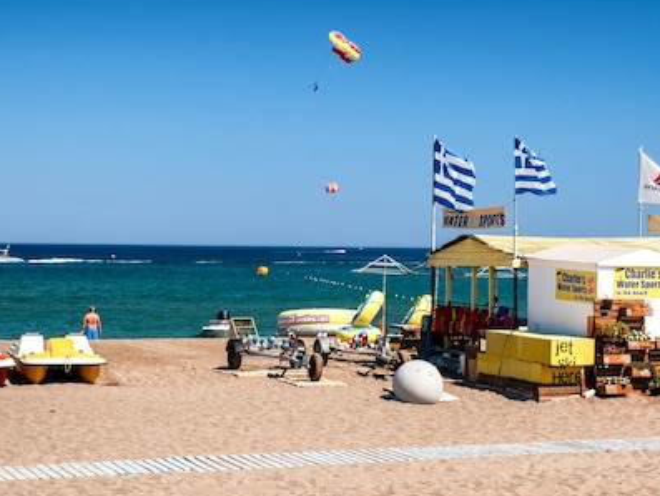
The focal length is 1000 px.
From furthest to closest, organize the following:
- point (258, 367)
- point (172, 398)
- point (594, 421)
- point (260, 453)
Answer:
point (258, 367) > point (172, 398) > point (594, 421) > point (260, 453)

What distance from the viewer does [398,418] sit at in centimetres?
1414

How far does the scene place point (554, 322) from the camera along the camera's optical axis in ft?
57.8

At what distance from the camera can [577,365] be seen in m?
16.0

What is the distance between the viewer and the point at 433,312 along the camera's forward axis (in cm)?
2113

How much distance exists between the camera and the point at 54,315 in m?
50.0

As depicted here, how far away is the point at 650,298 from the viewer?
17040mm

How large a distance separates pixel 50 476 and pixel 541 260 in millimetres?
10589

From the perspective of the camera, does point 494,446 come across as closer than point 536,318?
Yes

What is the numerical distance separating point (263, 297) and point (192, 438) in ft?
186

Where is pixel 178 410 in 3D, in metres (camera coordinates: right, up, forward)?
(-2.22, -2.39, 14.86)

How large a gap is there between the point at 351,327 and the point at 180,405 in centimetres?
1107

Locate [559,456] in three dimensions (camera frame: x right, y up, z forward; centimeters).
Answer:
(260, -236, 1114)

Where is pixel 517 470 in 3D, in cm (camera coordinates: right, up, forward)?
(198, -234, 1040)

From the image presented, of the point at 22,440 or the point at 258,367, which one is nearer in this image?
the point at 22,440

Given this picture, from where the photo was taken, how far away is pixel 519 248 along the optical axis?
19.2 metres

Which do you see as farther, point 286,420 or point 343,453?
point 286,420

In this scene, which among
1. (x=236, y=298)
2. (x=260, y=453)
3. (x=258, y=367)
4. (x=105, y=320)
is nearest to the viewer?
(x=260, y=453)

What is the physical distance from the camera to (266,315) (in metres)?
51.4

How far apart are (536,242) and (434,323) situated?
9.03 ft

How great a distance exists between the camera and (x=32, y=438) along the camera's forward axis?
40.7ft

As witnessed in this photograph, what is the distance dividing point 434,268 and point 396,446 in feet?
32.7

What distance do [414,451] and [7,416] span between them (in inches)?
239
